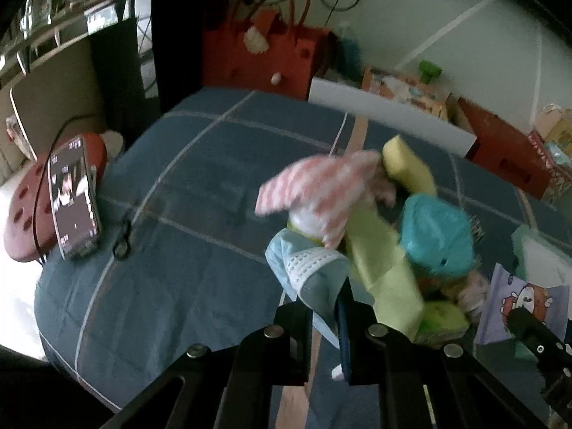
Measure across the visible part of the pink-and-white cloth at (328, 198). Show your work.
Real size ≈ 6.5 cm
Edges: (300, 159), (345, 223)
Size in pixels = √((345 − 300)² + (223 − 159)²) = 78 px
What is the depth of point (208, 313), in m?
0.206
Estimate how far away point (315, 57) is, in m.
0.448
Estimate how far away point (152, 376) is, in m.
0.152
